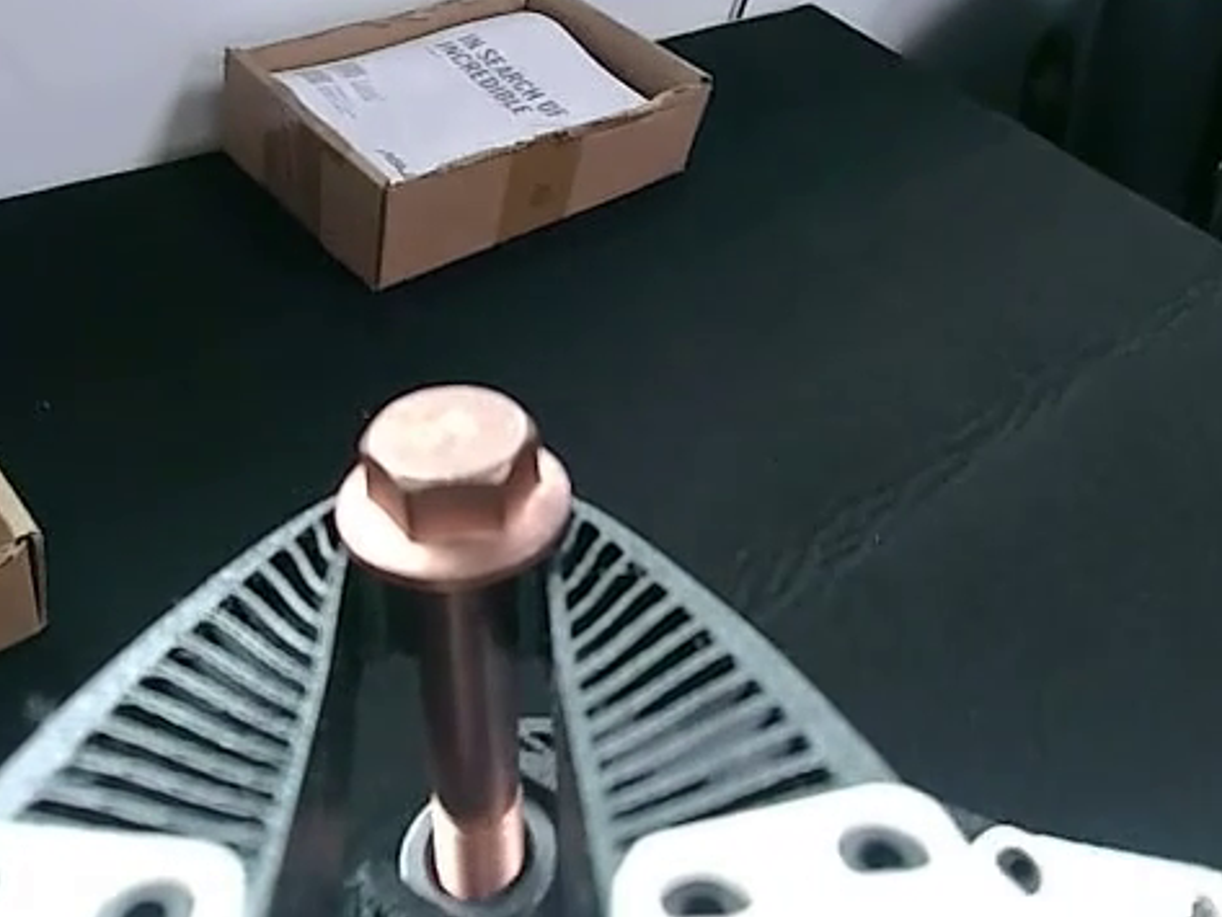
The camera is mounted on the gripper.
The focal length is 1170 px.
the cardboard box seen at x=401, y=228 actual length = 0.20 metres
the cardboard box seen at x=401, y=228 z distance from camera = 0.43 metres
